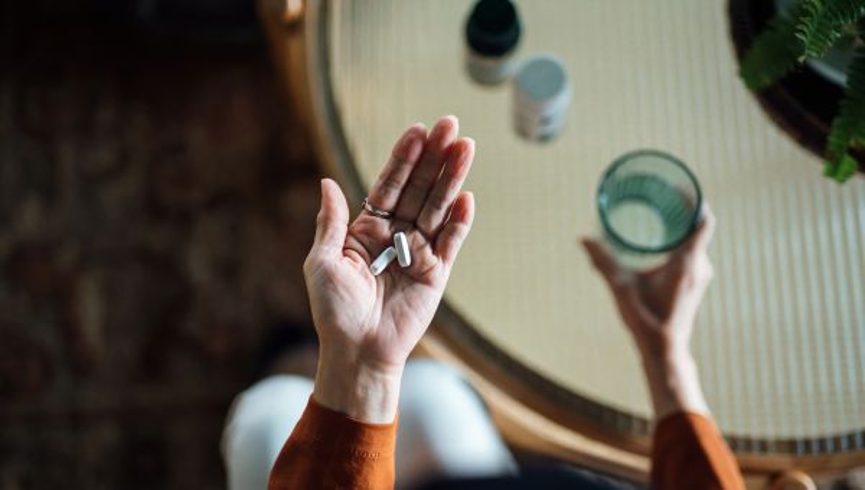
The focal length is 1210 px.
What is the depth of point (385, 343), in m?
0.916
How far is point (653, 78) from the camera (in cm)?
110.4
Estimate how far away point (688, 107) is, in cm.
109.9
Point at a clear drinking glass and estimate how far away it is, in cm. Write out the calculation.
Pixel: (648, 206)
Endpoints: (635, 267), (661, 152)
Size in the image = √((661 - 635)² + (267 - 152)²) = 118 px
Actual size ≈ 10.1 cm
Depth = focal length × actual size / size in the image = 1210 × 10.1 / 118 = 103.6 cm
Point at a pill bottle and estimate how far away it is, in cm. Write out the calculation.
Pixel: (541, 98)
Endpoints: (537, 140), (545, 55)
Size in the image = √((545 - 537)² + (140 - 55)²) = 85 px
Actual size ≈ 7.4 cm
Depth = focal length × actual size / size in the image = 1210 × 7.4 / 85 = 105.3 cm
